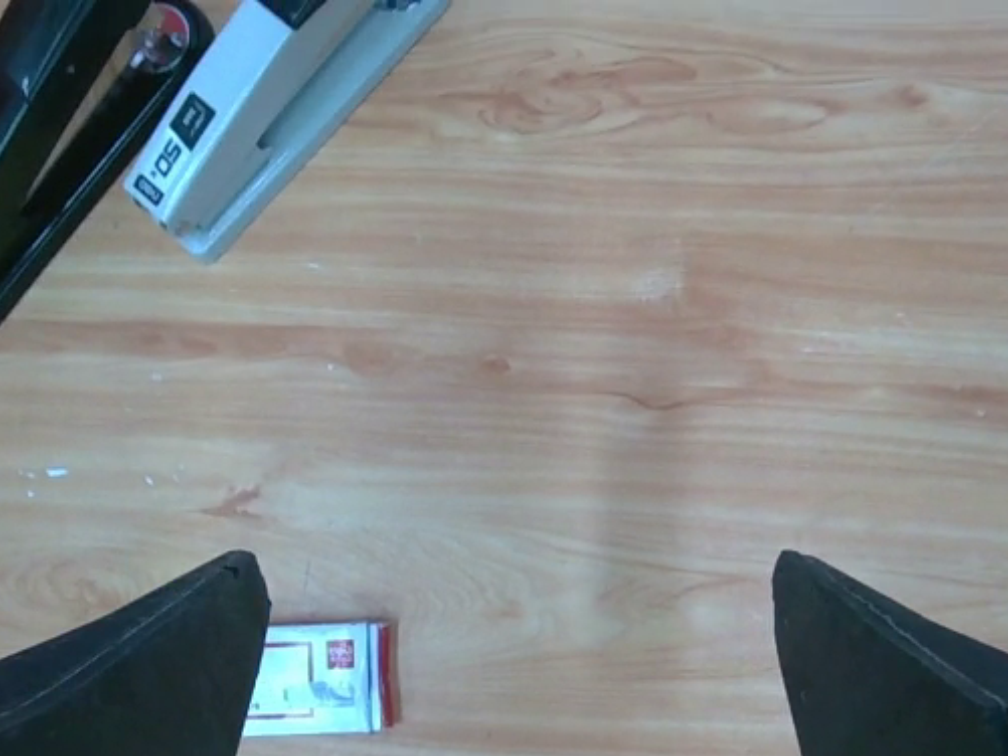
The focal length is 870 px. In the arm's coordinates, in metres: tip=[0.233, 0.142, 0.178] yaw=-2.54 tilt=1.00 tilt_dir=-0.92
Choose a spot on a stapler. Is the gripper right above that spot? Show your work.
Stapler: at (33, 159)
Spot straight below the gripper: (548, 583)
Error right in the picture ≈ -0.181 m
Error up in the picture ≈ 0.152 m
Picture right, in the arm's axes = (cos(yaw), sin(yaw)) = (cos(-2.54), sin(-2.54)) = (-0.824, -0.566)
Picture up, in the arm's axes = (-sin(yaw), cos(yaw)) = (0.566, -0.824)
Move = error right · picture right + error up · picture up = -0.181 · (-0.824, -0.566) + 0.152 · (0.566, -0.824) = (0.235, -0.023) m
Target = tip + move = (0.233, 0.142) + (0.235, -0.023) = (0.468, 0.119) m
Length of the move = √(0.235² + (-0.023)²) = 0.236 m
Lined up (within 0.02 m)? 0.236 ≥ 0.02, so no
